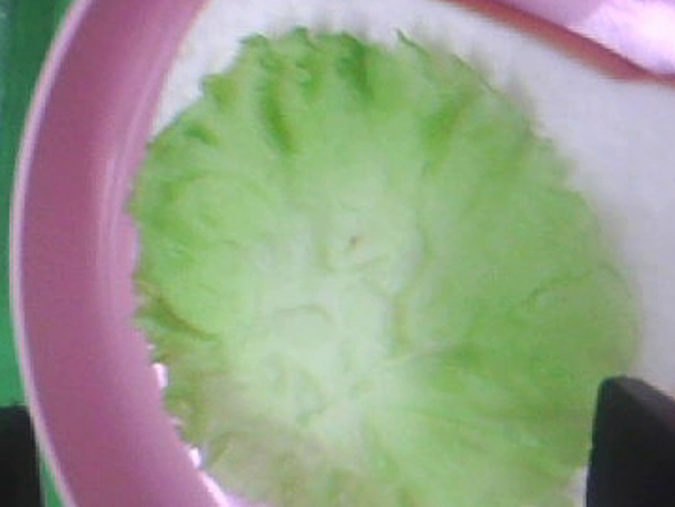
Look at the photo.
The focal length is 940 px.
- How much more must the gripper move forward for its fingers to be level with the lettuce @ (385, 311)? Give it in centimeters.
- 6.8 centimeters.
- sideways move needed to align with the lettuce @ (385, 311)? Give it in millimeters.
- Right 19 millimeters.
